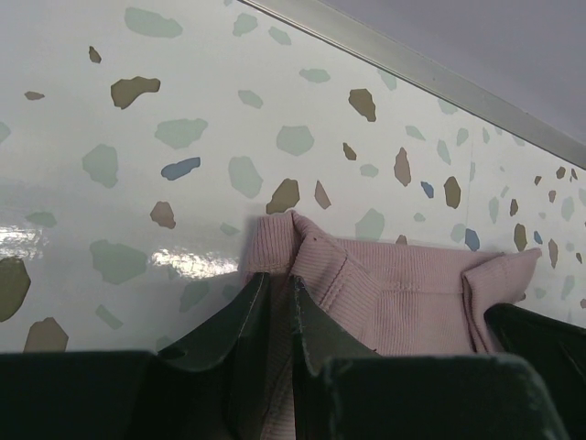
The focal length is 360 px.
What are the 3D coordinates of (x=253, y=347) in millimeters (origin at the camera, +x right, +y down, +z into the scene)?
(-12, 34, 96)

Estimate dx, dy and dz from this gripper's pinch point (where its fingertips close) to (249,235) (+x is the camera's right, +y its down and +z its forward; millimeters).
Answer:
(-13, -19, 5)

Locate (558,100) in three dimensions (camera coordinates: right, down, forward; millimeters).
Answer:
(175, -82, 238)

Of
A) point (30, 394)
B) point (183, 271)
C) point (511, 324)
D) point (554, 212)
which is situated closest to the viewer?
point (30, 394)

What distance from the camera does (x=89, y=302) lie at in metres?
0.12

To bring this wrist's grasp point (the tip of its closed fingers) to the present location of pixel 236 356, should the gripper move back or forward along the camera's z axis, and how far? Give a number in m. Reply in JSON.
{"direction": "back", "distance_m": 0.076}

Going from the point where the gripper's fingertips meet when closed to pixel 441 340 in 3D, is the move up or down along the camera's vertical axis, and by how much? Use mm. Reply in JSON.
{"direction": "down", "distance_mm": 41}

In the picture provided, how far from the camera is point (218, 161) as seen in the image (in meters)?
0.15

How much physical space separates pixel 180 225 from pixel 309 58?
10.1cm

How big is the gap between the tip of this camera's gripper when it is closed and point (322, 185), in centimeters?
5.2

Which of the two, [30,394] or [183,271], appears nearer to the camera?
[30,394]

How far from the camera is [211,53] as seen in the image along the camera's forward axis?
0.15m

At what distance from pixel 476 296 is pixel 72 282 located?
0.644 ft

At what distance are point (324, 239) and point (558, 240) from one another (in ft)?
0.69

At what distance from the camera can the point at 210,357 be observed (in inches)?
2.73

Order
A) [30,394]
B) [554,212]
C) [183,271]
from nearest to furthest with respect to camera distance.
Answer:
[30,394] < [183,271] < [554,212]

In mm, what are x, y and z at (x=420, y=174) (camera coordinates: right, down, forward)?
(69, -27, 201)

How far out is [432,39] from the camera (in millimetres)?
195

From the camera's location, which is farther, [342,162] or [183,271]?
[342,162]

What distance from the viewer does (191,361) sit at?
65 mm

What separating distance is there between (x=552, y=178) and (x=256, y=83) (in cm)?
23.3

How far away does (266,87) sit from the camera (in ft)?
0.53

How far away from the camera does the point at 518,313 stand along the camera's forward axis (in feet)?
0.63

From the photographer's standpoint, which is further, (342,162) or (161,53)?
(342,162)

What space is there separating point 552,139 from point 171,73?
0.27 metres

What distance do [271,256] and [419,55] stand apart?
0.15 meters

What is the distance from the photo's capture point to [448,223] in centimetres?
20.8
